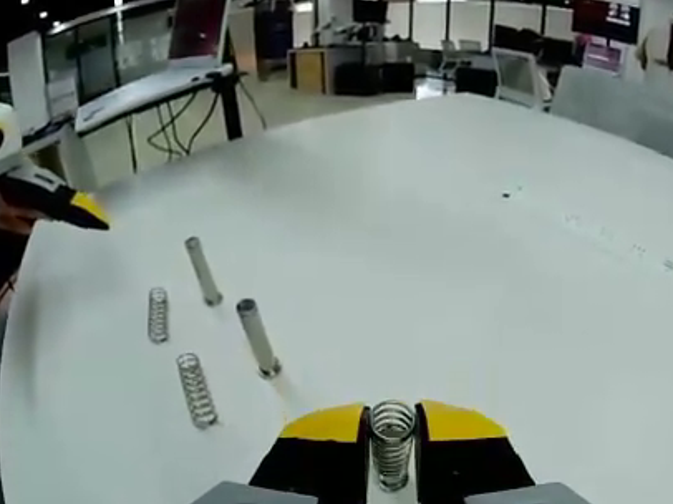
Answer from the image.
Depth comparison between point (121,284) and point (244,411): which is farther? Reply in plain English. Of point (121,284) and point (244,411), the one with the larger depth is point (121,284).
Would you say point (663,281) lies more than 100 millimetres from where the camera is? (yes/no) yes
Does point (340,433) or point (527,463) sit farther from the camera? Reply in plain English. Of point (340,433) and point (527,463), the one farther from the camera is point (527,463).
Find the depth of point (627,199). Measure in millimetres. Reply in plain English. The range from the camera to point (627,199) is 376 millimetres.
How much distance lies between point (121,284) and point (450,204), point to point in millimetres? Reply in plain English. Straight-line distance, point (121,284) to point (450,204): 359 millimetres.
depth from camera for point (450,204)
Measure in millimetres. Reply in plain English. Point (450,204) is at a depth of 378 millimetres.
